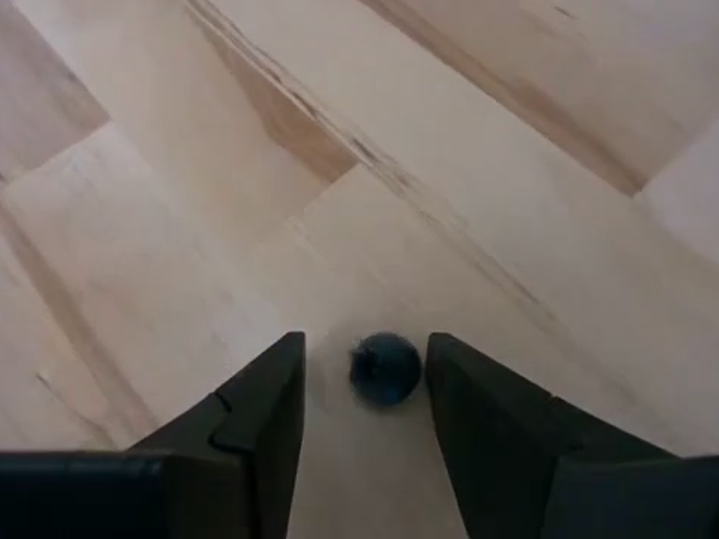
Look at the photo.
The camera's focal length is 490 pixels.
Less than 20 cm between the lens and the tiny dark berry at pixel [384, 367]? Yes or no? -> Yes.
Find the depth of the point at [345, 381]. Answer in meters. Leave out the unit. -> 0.107
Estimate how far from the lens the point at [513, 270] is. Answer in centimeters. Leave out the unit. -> 11.8
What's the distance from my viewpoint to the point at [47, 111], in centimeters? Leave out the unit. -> 13.8
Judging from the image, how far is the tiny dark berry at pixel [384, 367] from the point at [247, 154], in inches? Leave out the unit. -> 2.7
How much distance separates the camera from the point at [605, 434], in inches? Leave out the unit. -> 2.6
